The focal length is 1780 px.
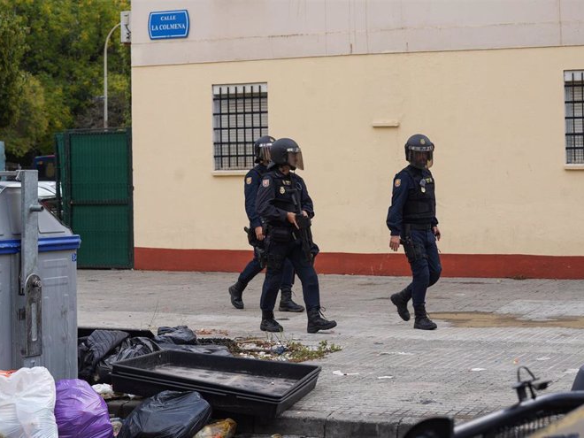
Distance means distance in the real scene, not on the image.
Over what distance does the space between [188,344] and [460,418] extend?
13.1 ft

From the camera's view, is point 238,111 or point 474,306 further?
point 238,111

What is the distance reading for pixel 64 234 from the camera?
479 inches

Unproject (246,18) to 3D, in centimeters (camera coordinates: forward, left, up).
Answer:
(2767, 71, 313)

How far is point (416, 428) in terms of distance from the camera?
5.29 m

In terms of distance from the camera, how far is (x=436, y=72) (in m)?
26.0

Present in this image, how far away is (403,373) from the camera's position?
13.5 metres

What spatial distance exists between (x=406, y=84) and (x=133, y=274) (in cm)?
552

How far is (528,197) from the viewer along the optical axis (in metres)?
25.2

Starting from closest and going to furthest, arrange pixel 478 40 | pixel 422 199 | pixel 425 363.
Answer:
pixel 425 363, pixel 422 199, pixel 478 40

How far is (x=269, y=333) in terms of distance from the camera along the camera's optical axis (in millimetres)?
17146

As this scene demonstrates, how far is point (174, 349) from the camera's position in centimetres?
1347

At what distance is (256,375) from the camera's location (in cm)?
1279

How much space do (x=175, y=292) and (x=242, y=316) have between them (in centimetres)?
461

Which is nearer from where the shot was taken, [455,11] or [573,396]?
[573,396]

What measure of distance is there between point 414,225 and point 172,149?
1180cm

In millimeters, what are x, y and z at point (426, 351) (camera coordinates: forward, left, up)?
(15187, -1146, -1135)

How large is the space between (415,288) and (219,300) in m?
5.88

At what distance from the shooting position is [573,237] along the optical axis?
24698 mm

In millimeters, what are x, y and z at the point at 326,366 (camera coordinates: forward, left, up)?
(14159, -272, -1178)

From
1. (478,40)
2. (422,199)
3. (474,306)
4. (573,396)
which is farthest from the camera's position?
(478,40)

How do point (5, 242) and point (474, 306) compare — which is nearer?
point (5, 242)

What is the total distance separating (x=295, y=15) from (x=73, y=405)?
17015mm
